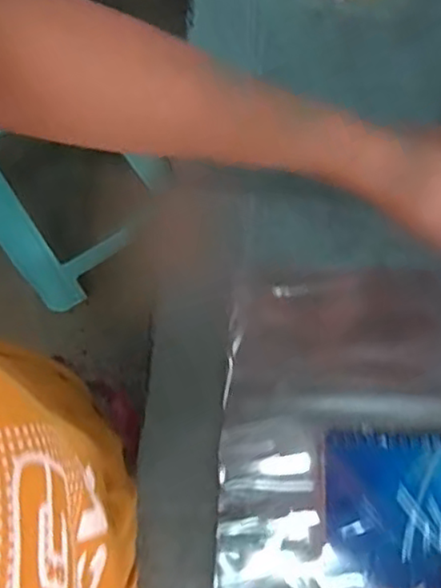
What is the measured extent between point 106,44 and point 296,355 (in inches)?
10.38

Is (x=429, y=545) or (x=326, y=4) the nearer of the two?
(x=429, y=545)

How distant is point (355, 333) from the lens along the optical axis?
465 millimetres

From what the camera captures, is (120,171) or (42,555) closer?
(42,555)

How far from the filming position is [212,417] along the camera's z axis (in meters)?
0.454

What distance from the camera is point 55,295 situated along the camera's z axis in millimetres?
1306

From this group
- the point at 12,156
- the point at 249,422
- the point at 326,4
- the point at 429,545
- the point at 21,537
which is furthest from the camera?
the point at 12,156

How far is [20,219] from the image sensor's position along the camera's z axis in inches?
43.64

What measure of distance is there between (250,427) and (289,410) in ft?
0.095

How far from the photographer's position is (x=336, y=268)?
1.552 feet

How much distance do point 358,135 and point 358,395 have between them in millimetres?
218

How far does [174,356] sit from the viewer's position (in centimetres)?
46.8

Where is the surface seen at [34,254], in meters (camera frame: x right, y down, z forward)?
(-0.333, -0.073, 1.187)

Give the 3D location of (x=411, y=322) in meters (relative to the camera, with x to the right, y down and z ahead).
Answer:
(0.139, 0.021, 0.460)

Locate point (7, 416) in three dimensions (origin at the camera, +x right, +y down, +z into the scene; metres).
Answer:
(-0.070, 0.040, 0.227)

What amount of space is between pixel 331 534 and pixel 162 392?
0.151 m

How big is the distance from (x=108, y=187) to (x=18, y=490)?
1330 millimetres

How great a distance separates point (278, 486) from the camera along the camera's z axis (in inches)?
16.99

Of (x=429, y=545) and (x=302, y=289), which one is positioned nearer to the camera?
(x=429, y=545)

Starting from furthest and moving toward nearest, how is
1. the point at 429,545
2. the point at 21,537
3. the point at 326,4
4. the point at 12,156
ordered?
the point at 12,156
the point at 326,4
the point at 429,545
the point at 21,537

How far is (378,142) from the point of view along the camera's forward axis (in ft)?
0.957

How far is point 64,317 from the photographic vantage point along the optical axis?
1383 mm

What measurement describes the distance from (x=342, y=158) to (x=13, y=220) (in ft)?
2.957
